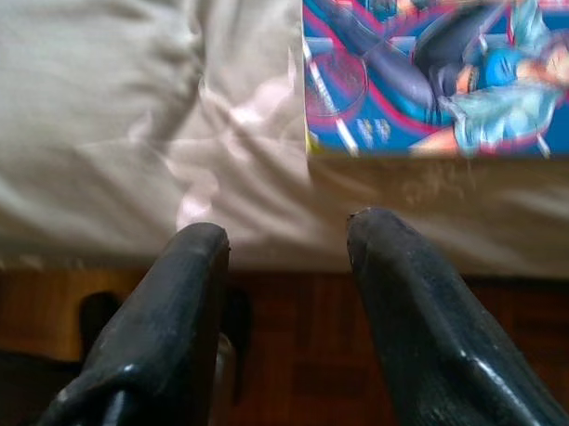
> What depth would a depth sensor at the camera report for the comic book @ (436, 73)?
0.213 meters.
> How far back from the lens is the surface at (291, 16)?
0.219 meters.
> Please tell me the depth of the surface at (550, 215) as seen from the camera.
0.236 meters.
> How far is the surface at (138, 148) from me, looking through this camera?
0.235 meters.
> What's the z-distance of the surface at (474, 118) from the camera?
0.213 meters.
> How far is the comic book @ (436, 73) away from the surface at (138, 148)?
0.187 meters.
